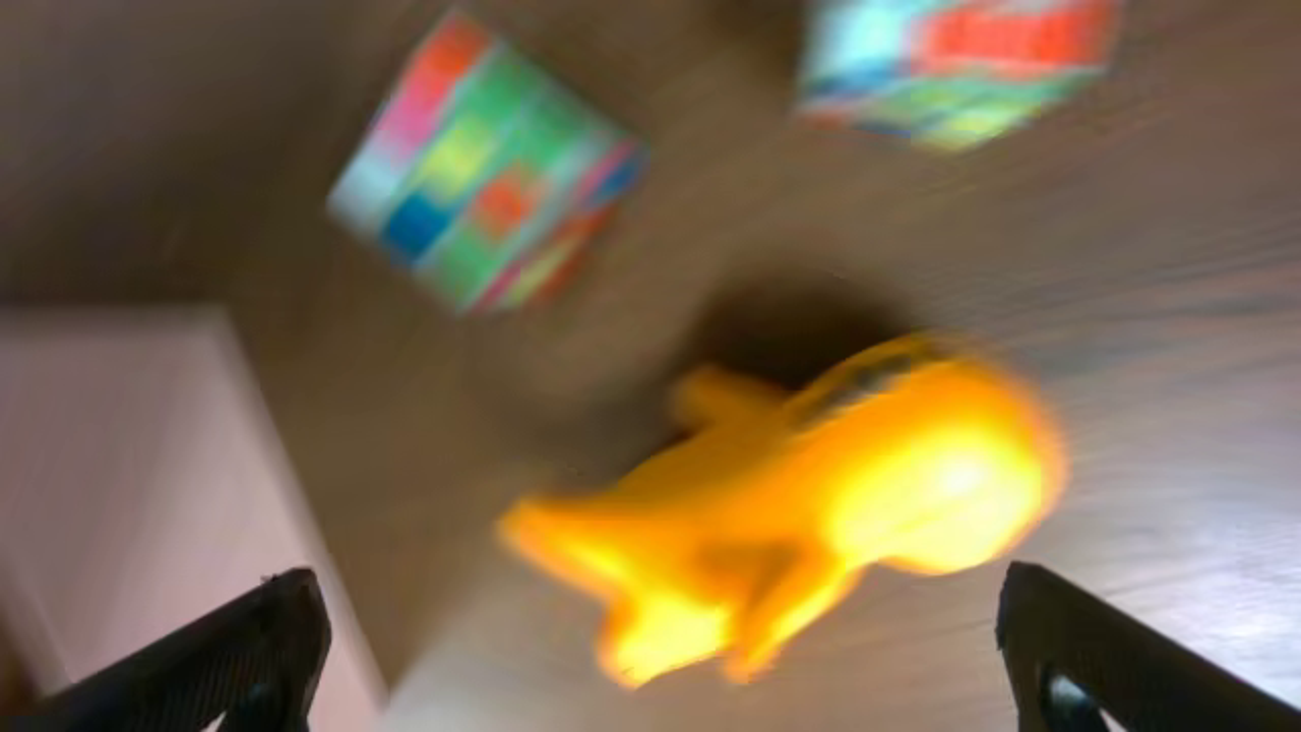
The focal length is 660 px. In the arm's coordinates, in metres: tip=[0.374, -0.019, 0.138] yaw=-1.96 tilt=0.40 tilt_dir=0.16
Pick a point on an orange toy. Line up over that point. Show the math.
Orange toy: pixel (891, 466)
Where the gripper would land: (723, 452)
Error right in the picture ≈ 0.045 m
Error up in the picture ≈ 0.001 m
Picture right, in the arm's axes = (cos(yaw), sin(yaw)) = (cos(-1.96), sin(-1.96)) = (-0.379, -0.925)
Picture up, in the arm's axes = (-sin(yaw), cos(yaw)) = (0.925, -0.379)
Move = error right * picture right + error up * picture up = 0.045 * (-0.379, -0.925) + 0.001 * (0.925, -0.379) = (-0.016, -0.042) m
Goal = tip + move = (0.374, -0.019) + (-0.016, -0.042) = (0.358, -0.061) m
Distance to move = sqrt((-0.016)^2 + (-0.042)^2) = 0.045 m
Lined up to begin with (within 0.02 m)? 0.045 >= 0.02, so no
